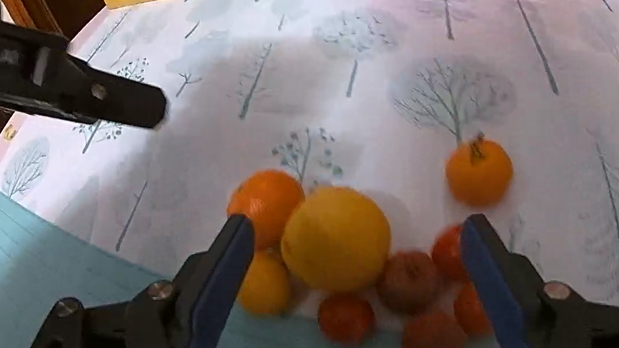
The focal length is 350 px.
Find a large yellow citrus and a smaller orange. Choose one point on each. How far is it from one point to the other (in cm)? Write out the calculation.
Large yellow citrus: at (338, 234), depth: about 15.2 cm
Smaller orange: at (470, 313), depth: about 14.2 cm
Gap in the image plane: about 7.2 cm
Depth gap = 15.2 - 14.2 = 1.0 cm
Straight-line distance = sqrt(gap in the image plane^2 + depth gap^2) = sqrt(7.2^2 + 1.0^2) = 7.3 cm
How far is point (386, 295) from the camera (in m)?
0.152
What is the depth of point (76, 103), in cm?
9.1
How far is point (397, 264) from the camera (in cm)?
15.9
